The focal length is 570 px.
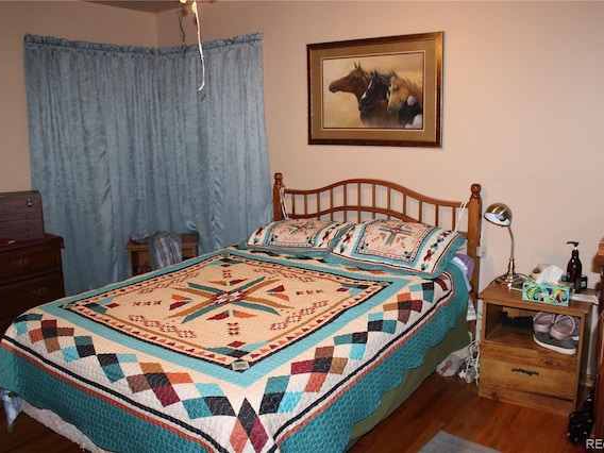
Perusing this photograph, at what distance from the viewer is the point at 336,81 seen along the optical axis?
12.6 feet

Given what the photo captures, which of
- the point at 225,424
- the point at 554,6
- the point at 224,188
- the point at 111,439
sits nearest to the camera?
the point at 225,424

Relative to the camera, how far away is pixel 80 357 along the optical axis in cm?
231

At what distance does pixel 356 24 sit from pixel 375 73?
1.17ft

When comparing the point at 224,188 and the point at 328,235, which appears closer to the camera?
the point at 328,235

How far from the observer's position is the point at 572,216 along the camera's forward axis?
10.3 feet

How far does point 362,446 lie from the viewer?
270cm

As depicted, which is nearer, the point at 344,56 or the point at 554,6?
the point at 554,6

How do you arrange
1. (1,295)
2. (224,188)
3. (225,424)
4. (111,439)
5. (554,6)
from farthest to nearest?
(224,188)
(1,295)
(554,6)
(111,439)
(225,424)

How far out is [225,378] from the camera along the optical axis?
2.02 metres

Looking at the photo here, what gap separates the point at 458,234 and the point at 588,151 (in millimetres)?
817

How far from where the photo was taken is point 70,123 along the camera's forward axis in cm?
421

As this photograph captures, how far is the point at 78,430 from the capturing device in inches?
94.7

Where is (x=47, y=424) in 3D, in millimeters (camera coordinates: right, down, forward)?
(-1140, 888, 2589)

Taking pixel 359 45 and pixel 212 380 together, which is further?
pixel 359 45

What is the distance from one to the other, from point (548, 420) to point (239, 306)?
1.66m

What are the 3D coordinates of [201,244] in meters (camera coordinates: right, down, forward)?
(-0.82, 0.14, 4.68)

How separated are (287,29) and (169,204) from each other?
1740 mm

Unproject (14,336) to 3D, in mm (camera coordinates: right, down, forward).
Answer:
(-1288, 493, 2594)

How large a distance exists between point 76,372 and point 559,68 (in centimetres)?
280

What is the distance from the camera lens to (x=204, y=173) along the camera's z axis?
4608 millimetres

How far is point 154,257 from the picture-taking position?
4205 mm

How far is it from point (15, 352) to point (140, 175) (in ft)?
7.55
